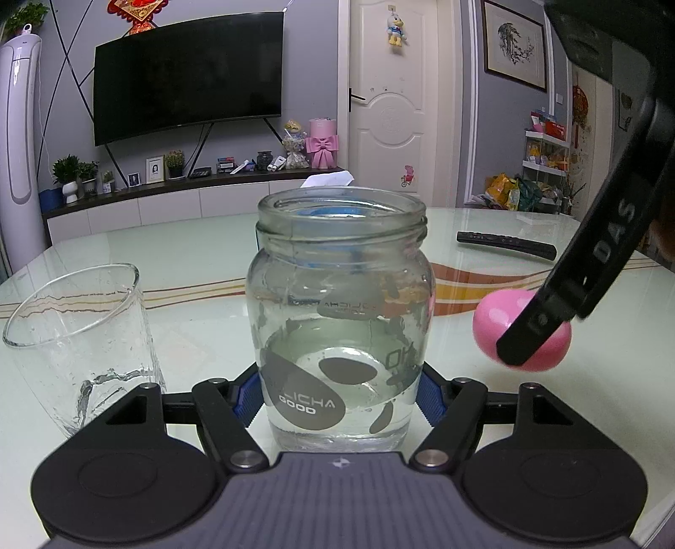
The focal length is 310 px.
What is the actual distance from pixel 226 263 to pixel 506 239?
400 mm

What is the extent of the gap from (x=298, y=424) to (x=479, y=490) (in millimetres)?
78

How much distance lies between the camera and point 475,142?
6.542 feet

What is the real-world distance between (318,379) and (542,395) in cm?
7.3

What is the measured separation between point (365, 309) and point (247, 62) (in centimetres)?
197.9

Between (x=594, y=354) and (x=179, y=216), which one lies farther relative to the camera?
(x=179, y=216)

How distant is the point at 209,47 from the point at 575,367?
2105mm

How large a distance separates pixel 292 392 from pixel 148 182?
211.0cm

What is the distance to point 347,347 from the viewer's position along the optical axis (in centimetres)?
9.5

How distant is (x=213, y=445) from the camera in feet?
0.212

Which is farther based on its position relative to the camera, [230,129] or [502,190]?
[502,190]

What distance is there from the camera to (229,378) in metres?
0.206

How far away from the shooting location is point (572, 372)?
204mm

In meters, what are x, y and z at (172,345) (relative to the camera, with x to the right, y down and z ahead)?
(-0.140, 0.045, 0.234)

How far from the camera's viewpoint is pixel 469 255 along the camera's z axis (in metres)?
0.421

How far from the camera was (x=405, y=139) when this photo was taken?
7.053ft

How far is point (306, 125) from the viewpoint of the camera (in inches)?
69.68

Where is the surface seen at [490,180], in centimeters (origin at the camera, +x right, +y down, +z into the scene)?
(116.6, -86.5, 216.3)

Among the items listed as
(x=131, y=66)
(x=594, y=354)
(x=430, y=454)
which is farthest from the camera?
(x=131, y=66)

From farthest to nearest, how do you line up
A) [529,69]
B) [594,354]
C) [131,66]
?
[529,69], [131,66], [594,354]

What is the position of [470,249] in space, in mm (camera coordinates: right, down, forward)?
(193, -62, 443)

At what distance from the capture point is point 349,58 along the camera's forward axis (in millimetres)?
1634

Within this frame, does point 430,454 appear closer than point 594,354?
Yes
